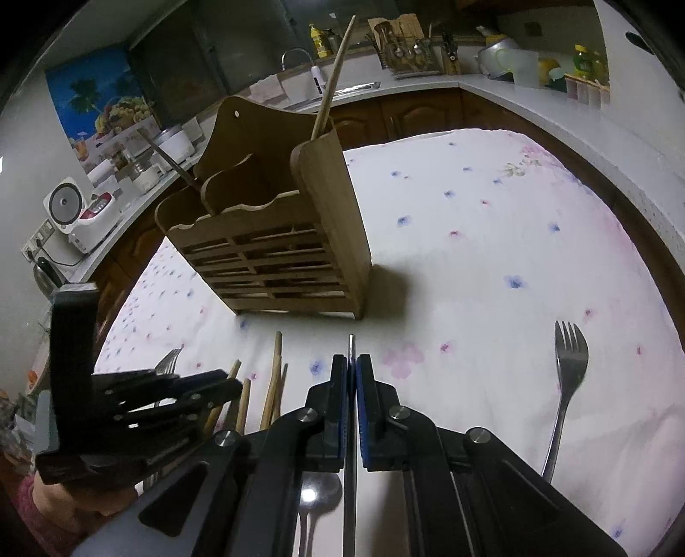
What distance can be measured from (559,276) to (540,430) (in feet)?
0.44

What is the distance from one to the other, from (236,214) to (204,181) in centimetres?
9.5

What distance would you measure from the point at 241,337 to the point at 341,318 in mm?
101

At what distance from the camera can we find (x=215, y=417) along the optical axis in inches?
7.24

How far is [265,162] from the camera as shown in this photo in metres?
0.18

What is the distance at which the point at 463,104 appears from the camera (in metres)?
0.83

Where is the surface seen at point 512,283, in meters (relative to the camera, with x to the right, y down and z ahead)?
(0.136, -0.009, 0.187)

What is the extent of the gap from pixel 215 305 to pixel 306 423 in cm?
25.7

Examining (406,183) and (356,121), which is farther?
(356,121)

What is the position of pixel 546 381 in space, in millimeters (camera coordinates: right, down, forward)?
(132, 58, 132)

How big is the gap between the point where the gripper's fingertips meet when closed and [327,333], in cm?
8.6

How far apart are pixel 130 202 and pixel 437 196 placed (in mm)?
1795

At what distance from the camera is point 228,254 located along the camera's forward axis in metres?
0.19

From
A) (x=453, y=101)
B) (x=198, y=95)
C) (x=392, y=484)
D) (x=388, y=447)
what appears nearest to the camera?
(x=388, y=447)

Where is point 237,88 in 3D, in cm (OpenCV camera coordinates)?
(-81.1, -151.9, 137.8)

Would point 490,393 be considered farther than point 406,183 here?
No

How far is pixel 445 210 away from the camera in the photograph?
27.1 cm

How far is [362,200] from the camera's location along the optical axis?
330 mm

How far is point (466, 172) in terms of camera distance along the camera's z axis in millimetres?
313

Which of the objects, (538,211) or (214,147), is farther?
(538,211)

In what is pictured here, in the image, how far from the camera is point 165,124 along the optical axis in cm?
150.5

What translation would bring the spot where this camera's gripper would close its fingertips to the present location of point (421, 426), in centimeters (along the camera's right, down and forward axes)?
(1.9, 0.0, -6.4)

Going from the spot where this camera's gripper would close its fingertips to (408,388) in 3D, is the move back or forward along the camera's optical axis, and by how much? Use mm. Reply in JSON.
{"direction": "forward", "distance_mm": 36}

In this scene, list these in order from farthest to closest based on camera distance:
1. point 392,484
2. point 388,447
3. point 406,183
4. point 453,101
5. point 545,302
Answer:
point 453,101, point 406,183, point 545,302, point 392,484, point 388,447

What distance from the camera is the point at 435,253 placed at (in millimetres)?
235

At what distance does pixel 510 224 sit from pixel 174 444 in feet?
1.08

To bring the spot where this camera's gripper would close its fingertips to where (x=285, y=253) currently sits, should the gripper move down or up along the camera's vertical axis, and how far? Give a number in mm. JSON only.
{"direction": "up", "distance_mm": 64}
